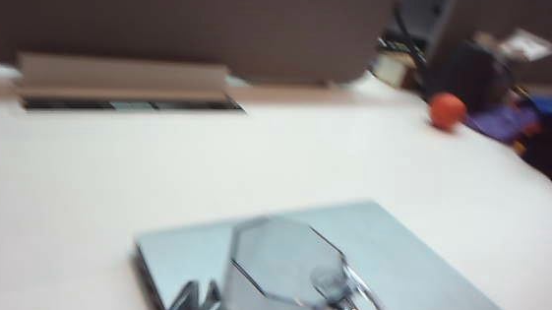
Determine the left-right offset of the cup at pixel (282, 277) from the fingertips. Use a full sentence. The sideways correction needed to align the end effector with the cup at pixel (282, 277) is 31 millimetres right.
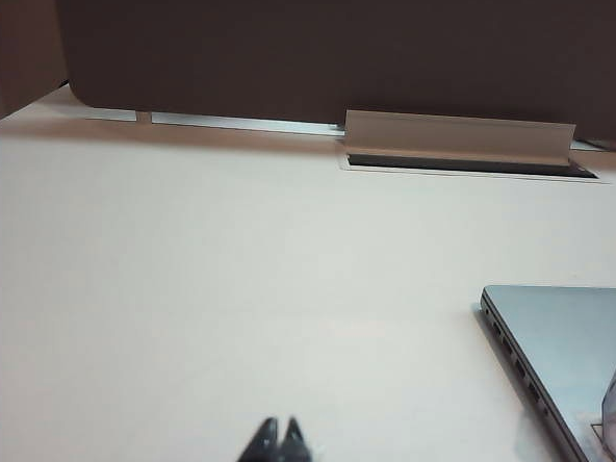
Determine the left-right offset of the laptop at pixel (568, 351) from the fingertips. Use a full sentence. The sideways correction needed to align the end effector with the laptop at pixel (568, 351) is 174 millimetres right.
